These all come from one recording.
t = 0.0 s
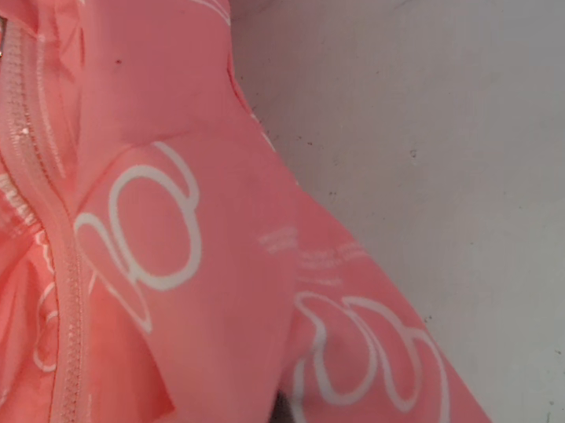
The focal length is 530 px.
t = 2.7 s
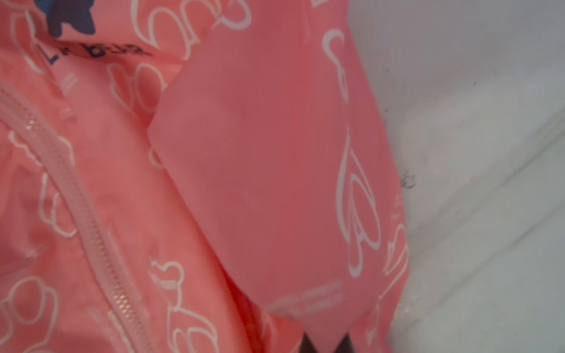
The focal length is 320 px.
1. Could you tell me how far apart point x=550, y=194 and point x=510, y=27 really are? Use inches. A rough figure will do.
approx 4 in
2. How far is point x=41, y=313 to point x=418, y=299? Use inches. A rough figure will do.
Around 9 in, point to point.
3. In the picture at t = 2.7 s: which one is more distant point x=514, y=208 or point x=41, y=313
The farther one is point x=41, y=313.
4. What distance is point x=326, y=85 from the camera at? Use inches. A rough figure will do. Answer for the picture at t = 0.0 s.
12 in.
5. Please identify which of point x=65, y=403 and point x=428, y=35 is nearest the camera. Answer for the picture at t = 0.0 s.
That would be point x=65, y=403.
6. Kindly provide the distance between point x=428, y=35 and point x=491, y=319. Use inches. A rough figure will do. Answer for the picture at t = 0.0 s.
approx 6 in
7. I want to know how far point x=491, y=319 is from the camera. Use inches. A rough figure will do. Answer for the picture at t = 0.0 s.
About 11 in.
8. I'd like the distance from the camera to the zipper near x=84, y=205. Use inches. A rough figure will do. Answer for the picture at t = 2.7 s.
Its depth is about 8 in.
